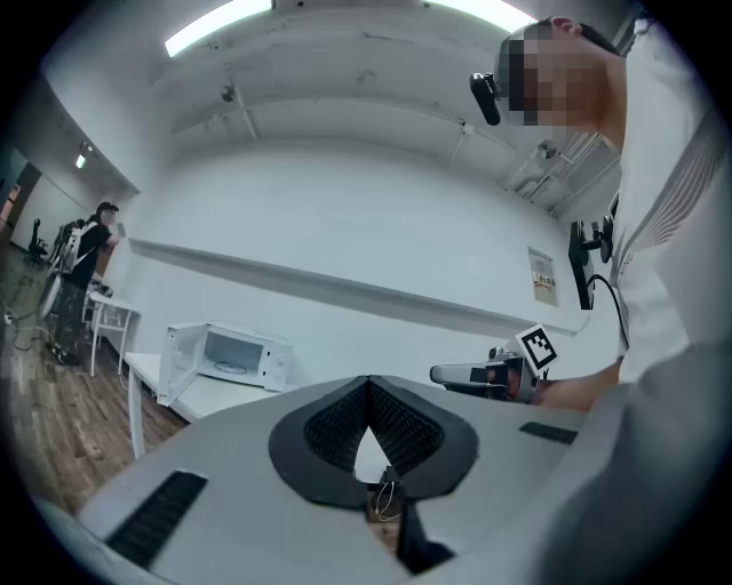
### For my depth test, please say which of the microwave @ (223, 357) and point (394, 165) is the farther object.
point (394, 165)

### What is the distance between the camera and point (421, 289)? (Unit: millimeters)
approx. 1107 millimeters

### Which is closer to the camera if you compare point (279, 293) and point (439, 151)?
point (279, 293)

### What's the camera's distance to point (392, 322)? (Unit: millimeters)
approx. 1195 millimeters

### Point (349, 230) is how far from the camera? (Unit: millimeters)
approx. 1201 millimeters

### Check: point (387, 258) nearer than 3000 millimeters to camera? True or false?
true

